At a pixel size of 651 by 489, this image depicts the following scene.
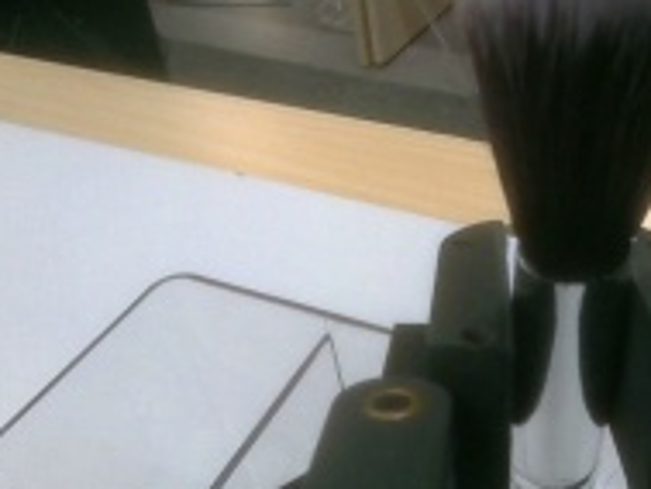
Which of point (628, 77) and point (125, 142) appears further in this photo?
point (125, 142)

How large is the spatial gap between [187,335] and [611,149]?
129mm

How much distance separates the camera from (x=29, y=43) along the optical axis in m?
1.532

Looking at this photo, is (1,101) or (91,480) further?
(1,101)

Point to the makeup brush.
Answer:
[580, 129]

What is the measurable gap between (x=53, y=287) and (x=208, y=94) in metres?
0.202

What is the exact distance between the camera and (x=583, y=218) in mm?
77

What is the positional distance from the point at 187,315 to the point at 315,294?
14.3cm

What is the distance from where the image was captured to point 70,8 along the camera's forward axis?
1438 mm

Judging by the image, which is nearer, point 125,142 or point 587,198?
point 587,198

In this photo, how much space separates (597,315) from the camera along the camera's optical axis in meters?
0.083

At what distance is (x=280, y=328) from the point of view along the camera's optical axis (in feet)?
0.573

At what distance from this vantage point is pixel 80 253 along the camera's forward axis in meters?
0.370

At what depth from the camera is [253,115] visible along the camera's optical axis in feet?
1.602

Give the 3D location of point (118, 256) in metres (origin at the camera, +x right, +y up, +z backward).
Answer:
(-0.090, -0.005, -0.365)

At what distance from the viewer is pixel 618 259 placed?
0.080 metres

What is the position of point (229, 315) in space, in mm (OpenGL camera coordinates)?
(-21, -16, -179)

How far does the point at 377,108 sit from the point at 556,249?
1652mm
